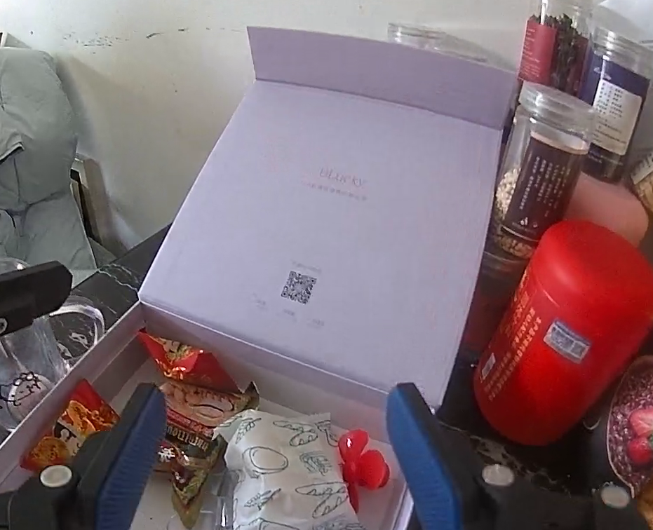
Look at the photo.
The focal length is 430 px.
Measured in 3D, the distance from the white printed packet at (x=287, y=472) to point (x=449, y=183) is 0.227 meters.
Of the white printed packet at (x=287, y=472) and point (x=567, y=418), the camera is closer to the white printed packet at (x=287, y=472).
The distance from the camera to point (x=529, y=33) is 0.311 meters.
